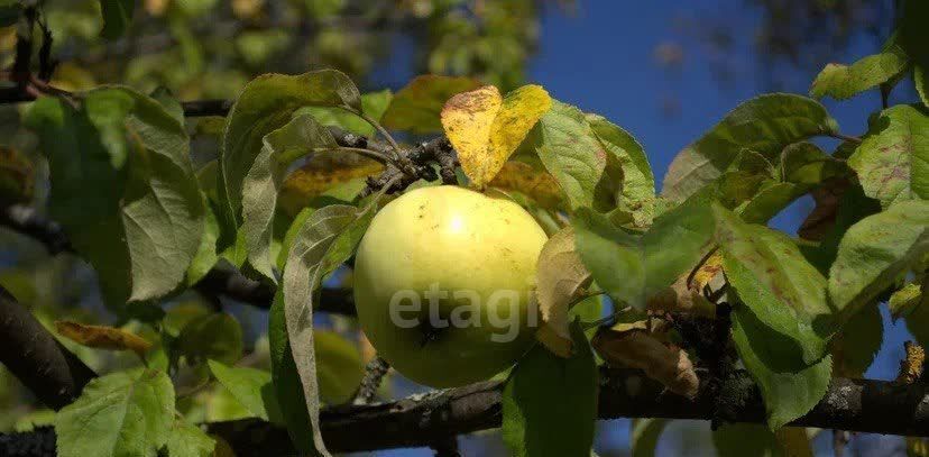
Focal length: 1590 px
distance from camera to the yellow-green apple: 55 cm
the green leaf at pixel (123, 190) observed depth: 55 cm
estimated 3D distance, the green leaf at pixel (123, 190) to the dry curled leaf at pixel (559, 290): 16 cm
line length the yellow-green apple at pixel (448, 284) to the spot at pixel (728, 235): 11 cm
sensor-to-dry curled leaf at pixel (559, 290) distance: 53 cm
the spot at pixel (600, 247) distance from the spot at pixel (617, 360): 12 cm
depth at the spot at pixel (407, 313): 56 cm
